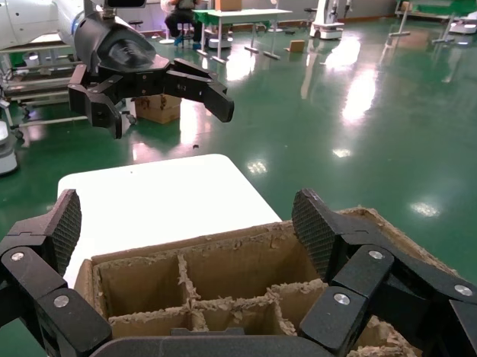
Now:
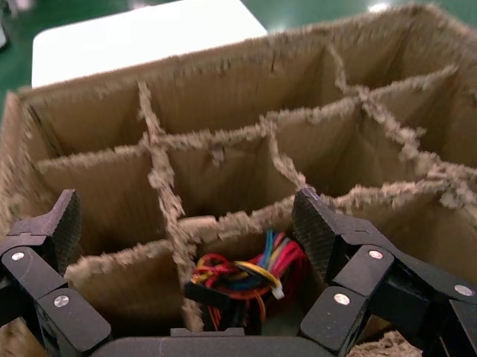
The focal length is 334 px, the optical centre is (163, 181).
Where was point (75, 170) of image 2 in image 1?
[134, 324]
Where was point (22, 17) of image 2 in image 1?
[33, 145]
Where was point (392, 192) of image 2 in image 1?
[365, 354]
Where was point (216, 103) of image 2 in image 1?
[230, 268]
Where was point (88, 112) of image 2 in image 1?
[137, 273]
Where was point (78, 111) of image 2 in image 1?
[131, 272]
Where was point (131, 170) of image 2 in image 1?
[174, 325]
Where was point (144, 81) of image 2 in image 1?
[182, 254]
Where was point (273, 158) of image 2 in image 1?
[279, 321]
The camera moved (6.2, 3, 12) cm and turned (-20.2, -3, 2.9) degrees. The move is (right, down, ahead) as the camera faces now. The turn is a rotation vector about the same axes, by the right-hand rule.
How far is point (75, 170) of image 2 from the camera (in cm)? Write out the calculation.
Match in image 1: (134, 324)
Lens distortion: small
Without the rotation = (134, 324) rotated by (20.2, 3, -2.9) degrees = (157, 199)
Parallax in x = 157 - 75 = 82 px
Pixels from centre = 157 - 163 = -6 px
Depth = (focal length · move right - pixels from centre · move ahead) / parallax = (334 · 6.2 - (-6) · 12) / 82 = (2070.8 - (-72)) / 82 = 2142.8 / 82 = 26.1 cm
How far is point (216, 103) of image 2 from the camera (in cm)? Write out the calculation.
Match in image 1: (230, 268)
Lens distortion: small
Without the rotation = (230, 268) rotated by (20.2, 3, -2.9) degrees = (248, 145)
Parallax in y = 145 - 103 = 42 px
Pixels from centre = 145 - 181 = -36 px
Depth = (focal length · move down - pixels from centre · move ahead) / parallax = (334 · 3 - (-36) · 12) / 42 = (1002 - (-432)) / 42 = 1434 / 42 = 34.1 cm
